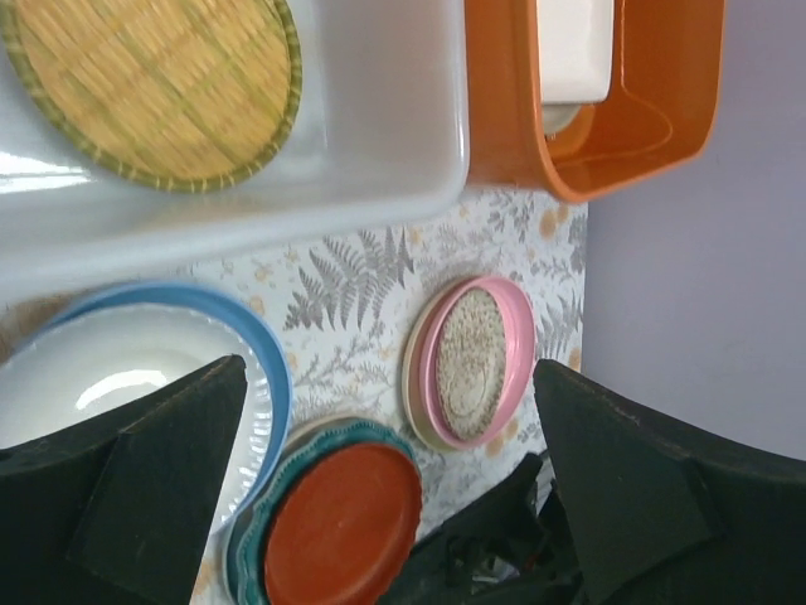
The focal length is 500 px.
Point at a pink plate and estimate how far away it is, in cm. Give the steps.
Position in the image: (513, 301)
Edges: (463, 449), (491, 276)
Apparent size = √((491 - 463)² + (449 - 276)²) = 175 px
Physical size ≈ 19.6 cm
Depth = focal length · physical size / apparent size = 500 · 19.6 / 175 = 56.0 cm
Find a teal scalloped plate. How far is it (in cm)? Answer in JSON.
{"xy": [247, 536], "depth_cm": 38.8}
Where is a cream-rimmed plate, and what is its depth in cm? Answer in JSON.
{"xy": [107, 358], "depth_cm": 32.6}
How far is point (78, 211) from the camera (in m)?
0.28
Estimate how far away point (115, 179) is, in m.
0.30
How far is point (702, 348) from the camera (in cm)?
69.8
